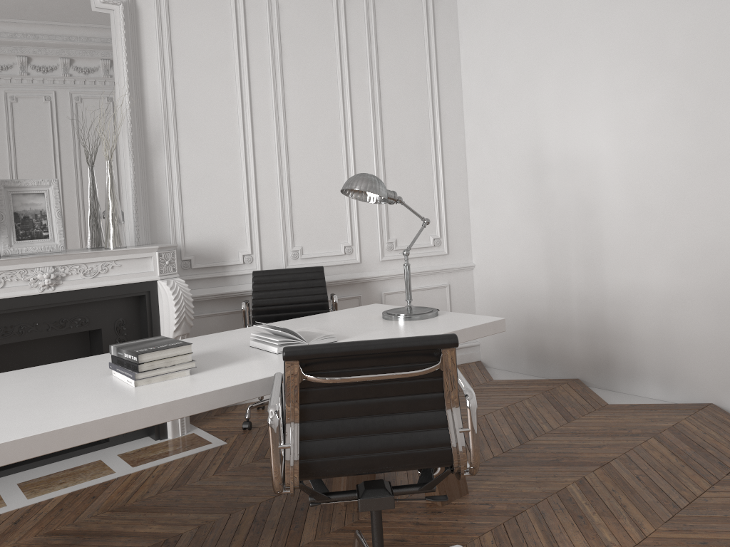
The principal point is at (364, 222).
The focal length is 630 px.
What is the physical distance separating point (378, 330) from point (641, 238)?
2162mm

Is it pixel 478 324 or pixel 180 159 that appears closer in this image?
pixel 478 324

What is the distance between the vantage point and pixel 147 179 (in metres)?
4.12

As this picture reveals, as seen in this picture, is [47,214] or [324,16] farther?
[324,16]

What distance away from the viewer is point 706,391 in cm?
377

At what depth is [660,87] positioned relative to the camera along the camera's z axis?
387 cm

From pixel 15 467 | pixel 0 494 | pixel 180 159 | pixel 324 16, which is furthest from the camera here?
pixel 324 16

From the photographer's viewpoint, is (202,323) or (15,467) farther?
(202,323)

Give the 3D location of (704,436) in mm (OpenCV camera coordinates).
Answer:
(1746, 1104, 3239)

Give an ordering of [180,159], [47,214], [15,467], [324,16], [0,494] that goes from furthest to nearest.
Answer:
[324,16]
[180,159]
[47,214]
[15,467]
[0,494]

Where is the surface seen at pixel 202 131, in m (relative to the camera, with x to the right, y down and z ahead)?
(-1.10, -0.62, 4.26)

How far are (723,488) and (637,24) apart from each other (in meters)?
2.71

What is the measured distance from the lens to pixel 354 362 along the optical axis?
1.73 metres

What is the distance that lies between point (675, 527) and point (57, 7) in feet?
13.5

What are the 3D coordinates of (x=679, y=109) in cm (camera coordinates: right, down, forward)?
(189, -68, 379)

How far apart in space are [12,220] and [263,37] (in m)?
2.02

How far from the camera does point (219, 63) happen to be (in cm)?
431

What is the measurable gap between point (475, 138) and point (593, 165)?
1059 mm

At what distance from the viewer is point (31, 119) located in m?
3.65

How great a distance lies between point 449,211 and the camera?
504 cm

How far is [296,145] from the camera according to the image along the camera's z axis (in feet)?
14.9

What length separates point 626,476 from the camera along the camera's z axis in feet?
9.34

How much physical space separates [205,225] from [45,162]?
3.44 ft
